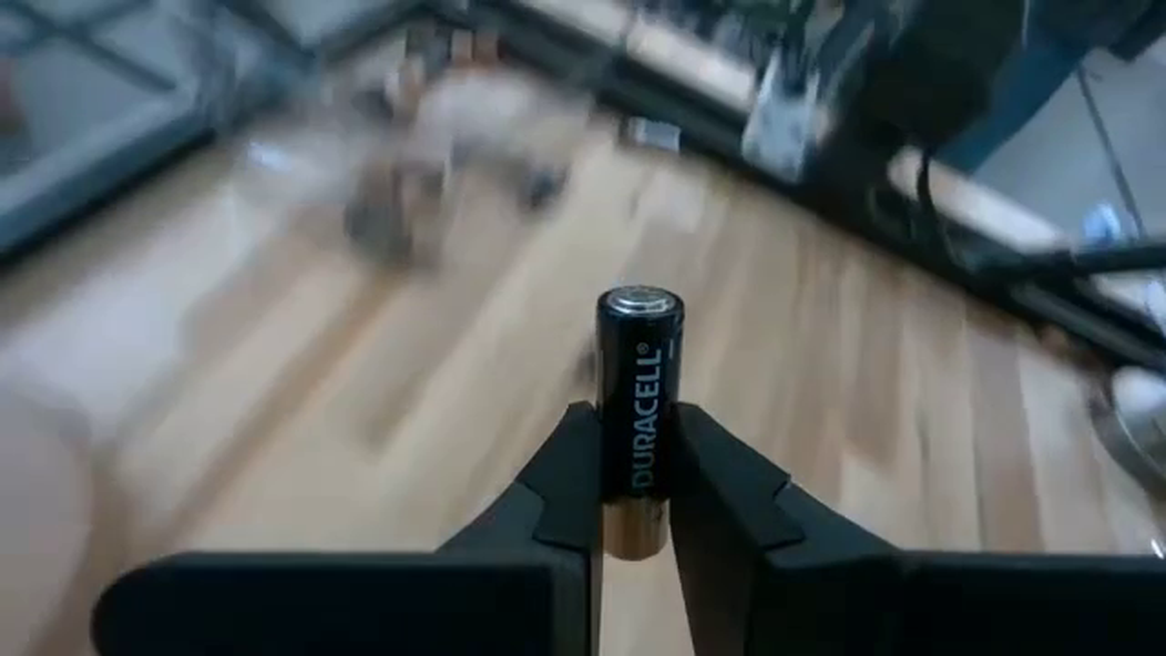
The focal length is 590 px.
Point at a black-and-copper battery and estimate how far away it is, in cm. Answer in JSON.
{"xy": [642, 310], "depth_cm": 9.1}
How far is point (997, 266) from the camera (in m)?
0.46
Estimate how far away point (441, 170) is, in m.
0.38
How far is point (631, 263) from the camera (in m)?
0.39
